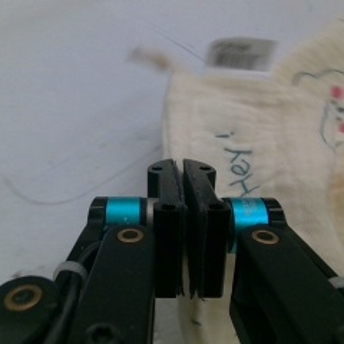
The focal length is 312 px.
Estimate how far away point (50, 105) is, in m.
0.18
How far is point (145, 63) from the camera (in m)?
0.21
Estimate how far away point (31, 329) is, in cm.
4.8
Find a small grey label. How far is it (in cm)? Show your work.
Pixel: (241, 50)
Opposite edges: (208, 51), (271, 55)
Span in pixels = √((271 - 208)² + (55 - 51)²) = 63 px
Physical span ≈ 4.2 cm
Distance = focal length · physical span / span in pixels = 312 · 4.2 / 63 = 20.8 cm
